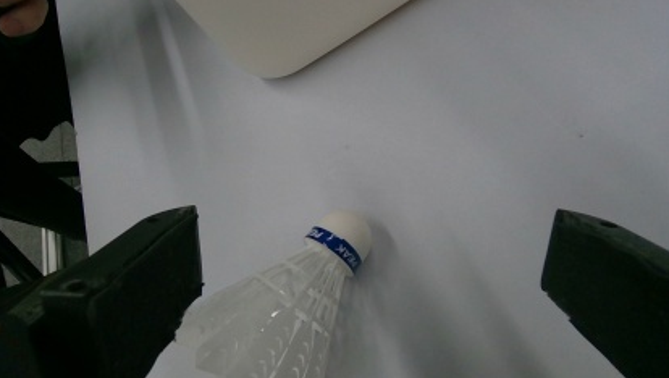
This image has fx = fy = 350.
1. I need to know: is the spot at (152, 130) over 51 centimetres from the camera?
nope
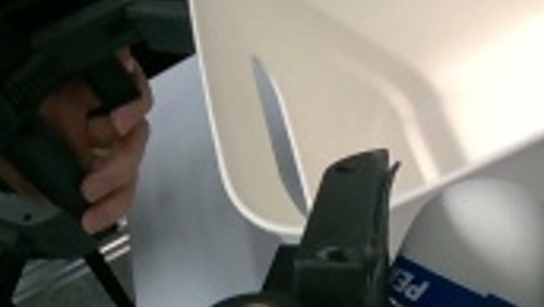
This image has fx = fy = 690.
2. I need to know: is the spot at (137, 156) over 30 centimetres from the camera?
yep
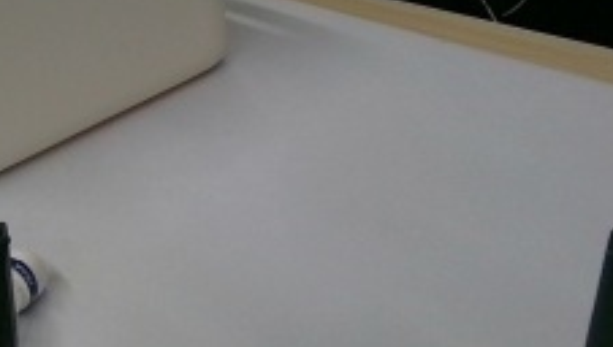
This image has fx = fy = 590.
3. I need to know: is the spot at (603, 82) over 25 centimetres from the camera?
yep
